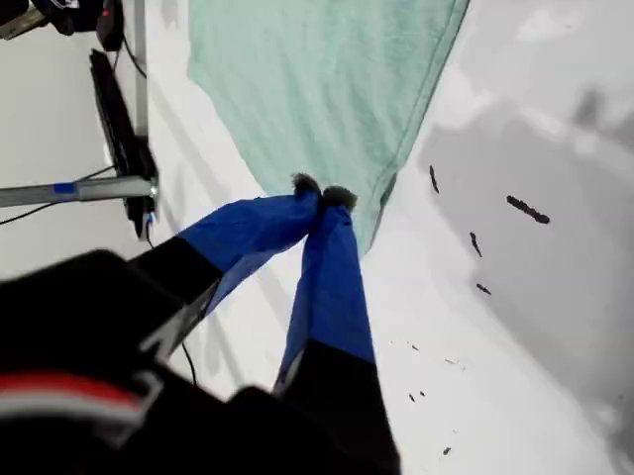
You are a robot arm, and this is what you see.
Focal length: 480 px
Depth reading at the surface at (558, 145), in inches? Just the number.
5.2
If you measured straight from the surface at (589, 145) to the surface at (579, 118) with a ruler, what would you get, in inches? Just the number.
0.3
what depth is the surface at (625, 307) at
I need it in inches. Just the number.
5.0
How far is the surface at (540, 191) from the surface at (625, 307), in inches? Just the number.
1.5
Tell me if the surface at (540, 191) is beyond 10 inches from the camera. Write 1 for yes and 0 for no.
0
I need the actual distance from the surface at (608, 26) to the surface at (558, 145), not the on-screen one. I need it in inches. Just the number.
1.2
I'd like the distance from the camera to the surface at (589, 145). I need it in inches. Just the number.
4.9
